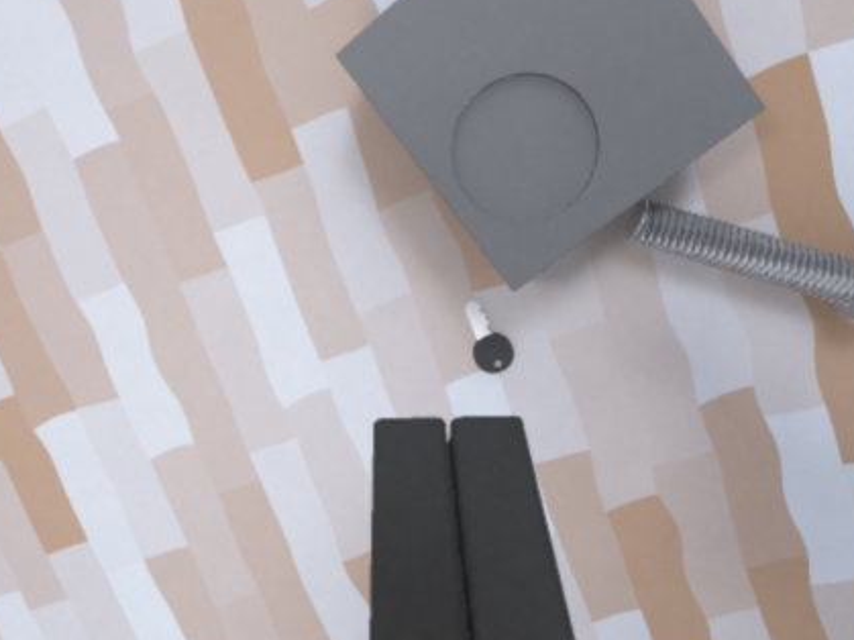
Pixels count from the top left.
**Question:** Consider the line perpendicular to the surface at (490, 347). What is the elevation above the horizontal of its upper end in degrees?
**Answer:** 89°.

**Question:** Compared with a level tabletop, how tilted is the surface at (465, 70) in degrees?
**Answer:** 0°.

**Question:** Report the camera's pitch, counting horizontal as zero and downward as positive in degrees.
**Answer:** 80°.

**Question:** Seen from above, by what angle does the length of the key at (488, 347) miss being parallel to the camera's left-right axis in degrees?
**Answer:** 75°.

